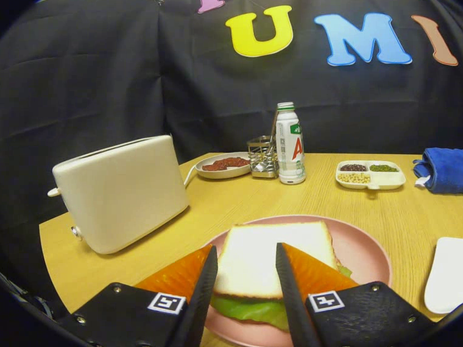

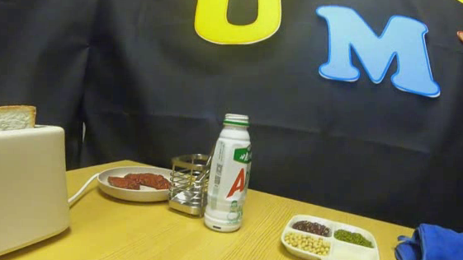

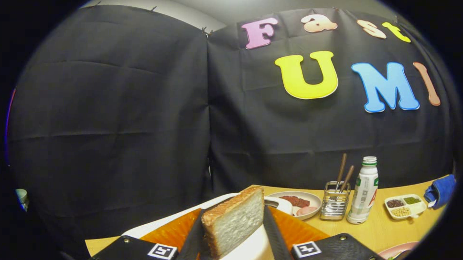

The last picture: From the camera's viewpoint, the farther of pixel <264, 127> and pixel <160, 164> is pixel <264, 127>.
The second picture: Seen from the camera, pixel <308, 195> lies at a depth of 0.703 meters.
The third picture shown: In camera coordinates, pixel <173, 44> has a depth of 0.830 meters.
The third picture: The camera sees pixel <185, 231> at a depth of 0.082 meters.
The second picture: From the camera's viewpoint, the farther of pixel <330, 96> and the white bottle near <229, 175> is pixel <330, 96>.
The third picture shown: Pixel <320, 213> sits 0.317 meters from the camera.
